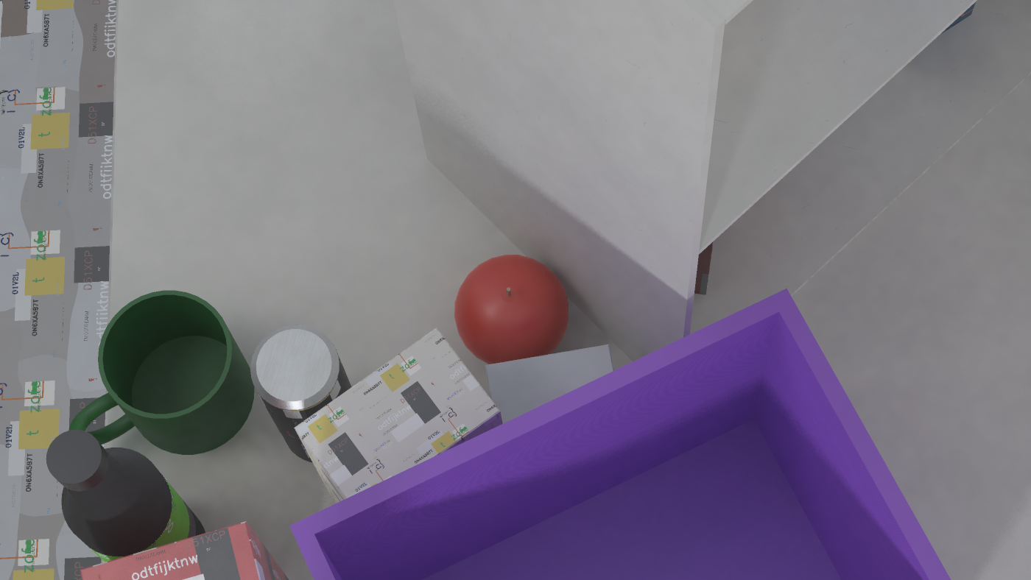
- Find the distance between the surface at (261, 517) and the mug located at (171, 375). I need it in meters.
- 0.11m
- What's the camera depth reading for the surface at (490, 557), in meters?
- 1.33m
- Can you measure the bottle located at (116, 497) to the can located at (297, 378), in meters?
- 0.13m
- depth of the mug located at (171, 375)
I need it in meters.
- 1.38m
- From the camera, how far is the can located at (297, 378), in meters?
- 1.24m
